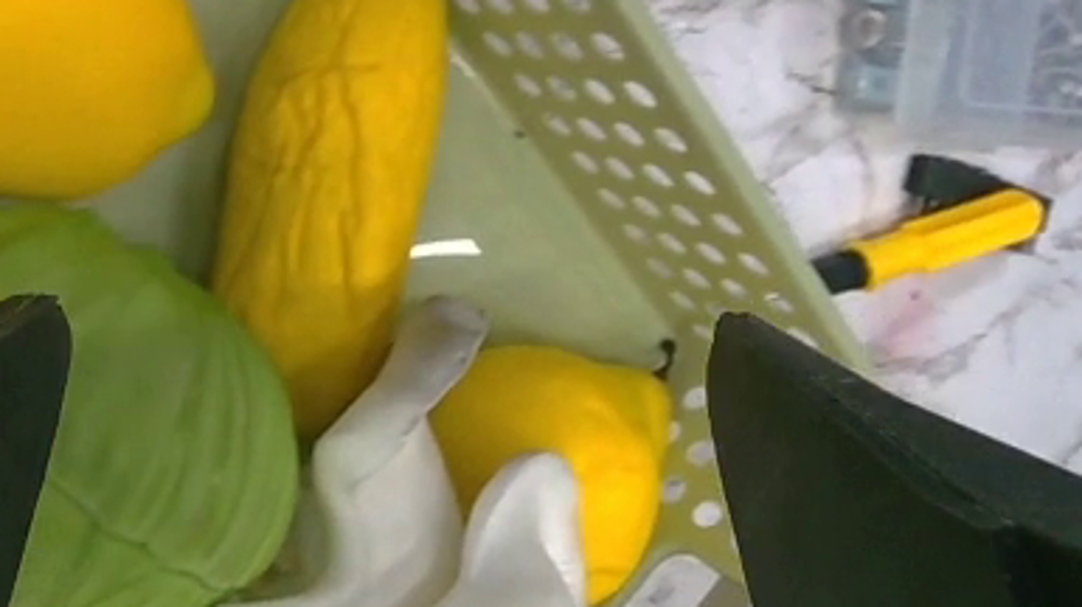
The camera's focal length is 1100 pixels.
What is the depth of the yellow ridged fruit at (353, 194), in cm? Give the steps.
Actual size: about 4.8 cm
Edges: (228, 167), (423, 210)
Apparent size = sqrt((423 - 228)^2 + (210 - 167)^2) = 200 px
Distance = focal length * actual size / apparent size = 1100 * 4.8 / 200 = 26.4 cm
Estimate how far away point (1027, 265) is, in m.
0.45
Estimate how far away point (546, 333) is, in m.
0.34
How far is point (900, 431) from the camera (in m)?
0.10
